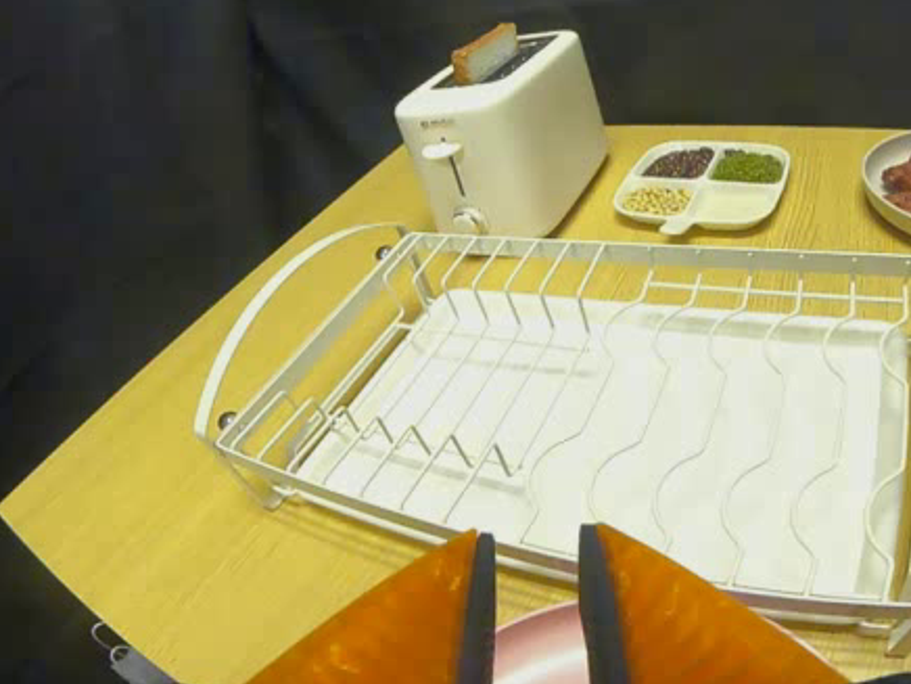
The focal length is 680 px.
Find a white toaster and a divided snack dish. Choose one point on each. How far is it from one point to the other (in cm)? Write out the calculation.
White toaster: at (502, 132), depth ≈ 55.5 cm
Divided snack dish: at (705, 187), depth ≈ 62.8 cm
Offset across the image ≈ 19.1 cm
Depth offset = 62.8 - 55.5 = 7.3 cm
Distance = sqrt(offset across the image^2 + depth offset^2) = sqrt(19.1^2 + 7.3^2) = 20.4 cm
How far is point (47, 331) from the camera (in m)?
0.794
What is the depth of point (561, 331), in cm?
48.8
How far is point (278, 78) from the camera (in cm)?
101.1
